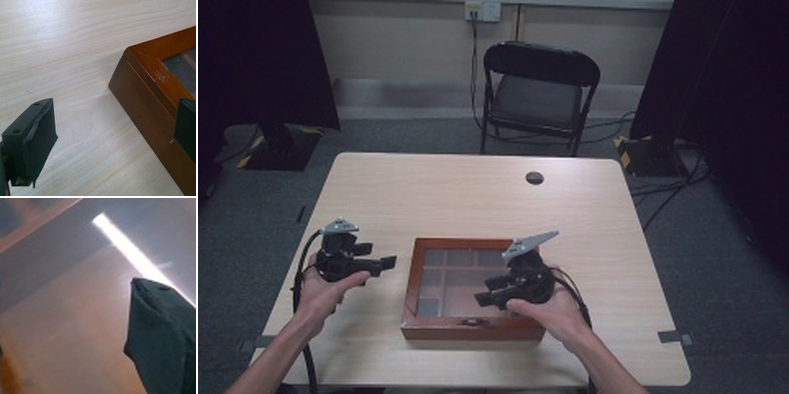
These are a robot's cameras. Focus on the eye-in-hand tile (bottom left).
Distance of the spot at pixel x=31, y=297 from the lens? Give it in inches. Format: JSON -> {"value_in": 9.2}
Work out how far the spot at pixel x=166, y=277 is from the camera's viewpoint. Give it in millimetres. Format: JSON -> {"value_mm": 226}
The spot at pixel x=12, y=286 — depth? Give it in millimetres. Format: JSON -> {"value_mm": 239}
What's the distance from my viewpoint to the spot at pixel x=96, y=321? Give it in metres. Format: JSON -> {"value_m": 0.220}
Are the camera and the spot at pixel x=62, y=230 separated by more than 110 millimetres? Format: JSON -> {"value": true}
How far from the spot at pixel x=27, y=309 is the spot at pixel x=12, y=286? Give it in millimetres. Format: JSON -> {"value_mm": 22}
